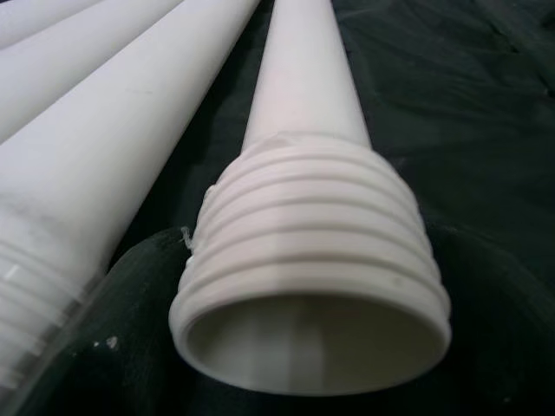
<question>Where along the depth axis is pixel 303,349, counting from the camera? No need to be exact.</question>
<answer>70 mm</answer>
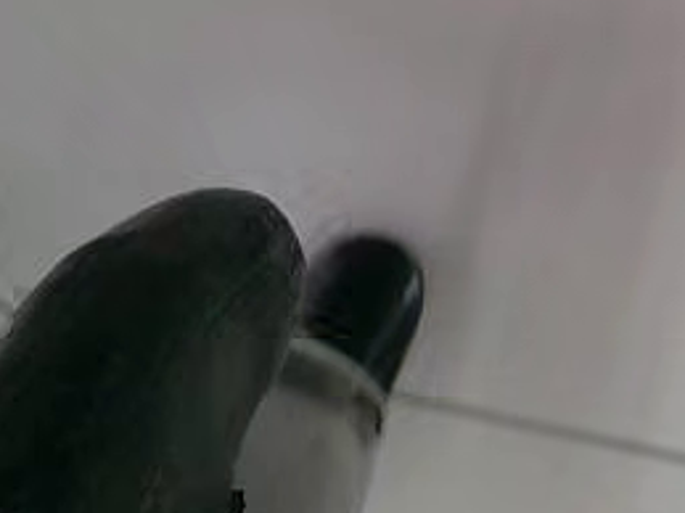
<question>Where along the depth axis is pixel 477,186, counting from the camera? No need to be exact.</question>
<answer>618 mm</answer>
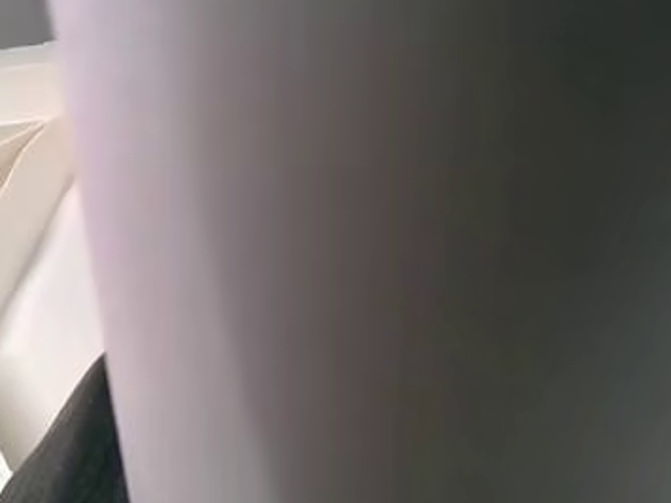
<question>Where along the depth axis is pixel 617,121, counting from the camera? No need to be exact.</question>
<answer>44 mm</answer>
